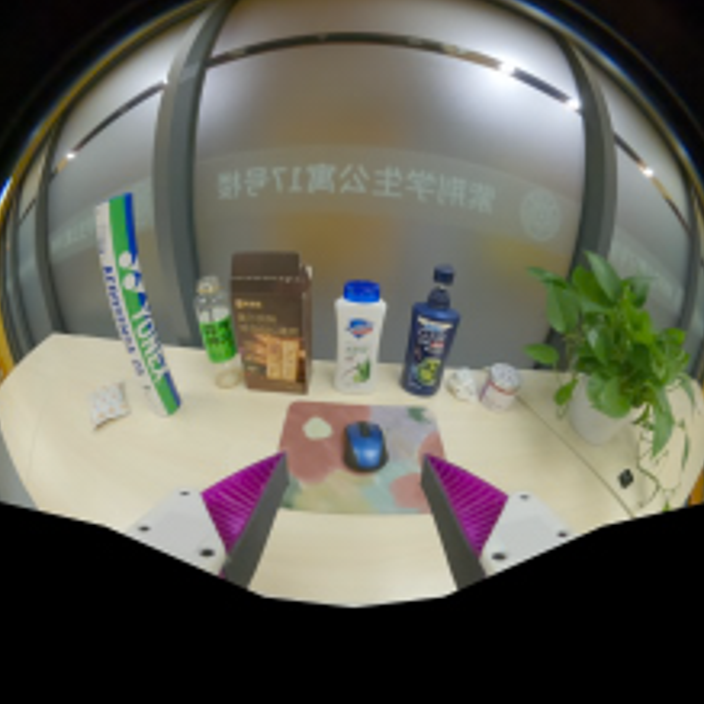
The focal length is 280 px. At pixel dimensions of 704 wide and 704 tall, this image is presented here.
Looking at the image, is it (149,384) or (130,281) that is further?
(149,384)

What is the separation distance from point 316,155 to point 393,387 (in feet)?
1.713

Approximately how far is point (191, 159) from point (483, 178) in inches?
26.96

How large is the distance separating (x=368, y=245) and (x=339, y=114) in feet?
1.046

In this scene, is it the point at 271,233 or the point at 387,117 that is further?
the point at 271,233

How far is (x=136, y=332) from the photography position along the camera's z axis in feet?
1.168

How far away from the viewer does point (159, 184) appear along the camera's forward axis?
432 mm

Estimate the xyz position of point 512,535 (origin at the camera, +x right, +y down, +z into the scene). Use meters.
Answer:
(0.054, 0.062, 0.067)

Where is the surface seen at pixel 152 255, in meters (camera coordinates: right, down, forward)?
(-0.536, -0.259, 0.579)

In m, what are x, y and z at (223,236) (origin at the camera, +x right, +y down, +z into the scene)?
(-0.315, -0.283, 0.595)

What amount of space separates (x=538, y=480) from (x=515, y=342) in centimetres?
44.5

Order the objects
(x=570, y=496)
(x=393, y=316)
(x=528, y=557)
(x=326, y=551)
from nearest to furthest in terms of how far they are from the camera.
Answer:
(x=528, y=557), (x=326, y=551), (x=570, y=496), (x=393, y=316)

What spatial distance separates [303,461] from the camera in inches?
16.63

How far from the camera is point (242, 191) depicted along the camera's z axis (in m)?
0.531

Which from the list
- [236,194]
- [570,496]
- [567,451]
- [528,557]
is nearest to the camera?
[528,557]

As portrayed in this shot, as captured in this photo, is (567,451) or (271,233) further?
(271,233)

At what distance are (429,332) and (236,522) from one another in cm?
43.9

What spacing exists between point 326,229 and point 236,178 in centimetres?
25.3

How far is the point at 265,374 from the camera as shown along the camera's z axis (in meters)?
0.522

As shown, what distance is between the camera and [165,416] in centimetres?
46.4

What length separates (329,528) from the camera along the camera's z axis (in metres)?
0.334

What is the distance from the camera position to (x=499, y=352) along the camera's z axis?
73.7 centimetres

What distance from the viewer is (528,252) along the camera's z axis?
1.848ft
